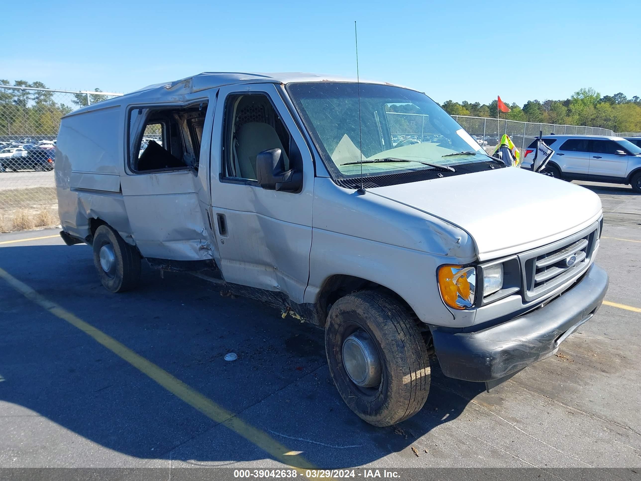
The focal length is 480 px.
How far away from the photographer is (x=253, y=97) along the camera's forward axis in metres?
4.01

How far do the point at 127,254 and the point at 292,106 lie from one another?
332 centimetres

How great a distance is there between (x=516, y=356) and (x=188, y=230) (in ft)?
10.6

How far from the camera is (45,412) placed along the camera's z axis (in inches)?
136

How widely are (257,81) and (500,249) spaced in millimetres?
2328

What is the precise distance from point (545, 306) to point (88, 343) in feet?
13.3

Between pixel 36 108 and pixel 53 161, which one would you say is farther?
pixel 36 108

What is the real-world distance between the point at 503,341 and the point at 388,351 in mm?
656

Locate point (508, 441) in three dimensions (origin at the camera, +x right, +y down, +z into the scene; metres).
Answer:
(1.19, 1.27, 3.01)

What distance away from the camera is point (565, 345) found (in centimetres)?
429

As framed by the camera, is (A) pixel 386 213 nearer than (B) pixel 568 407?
Yes

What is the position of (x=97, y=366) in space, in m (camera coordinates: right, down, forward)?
(-1.94, 1.10, 4.15)

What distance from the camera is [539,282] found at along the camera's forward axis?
2.91 meters

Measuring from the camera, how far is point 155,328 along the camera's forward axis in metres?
4.96

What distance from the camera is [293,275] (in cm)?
363

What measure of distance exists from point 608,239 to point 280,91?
24.2 ft

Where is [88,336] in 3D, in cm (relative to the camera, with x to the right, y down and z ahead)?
(-234, 96, 479)

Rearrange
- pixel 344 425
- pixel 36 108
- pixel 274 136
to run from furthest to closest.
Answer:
pixel 36 108 > pixel 274 136 > pixel 344 425

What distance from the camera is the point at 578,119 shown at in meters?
53.0

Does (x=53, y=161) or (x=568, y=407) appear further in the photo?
(x=53, y=161)

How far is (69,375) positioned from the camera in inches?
157

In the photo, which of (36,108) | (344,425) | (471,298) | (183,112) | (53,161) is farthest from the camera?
(36,108)

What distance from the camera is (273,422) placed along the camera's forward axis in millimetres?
3260
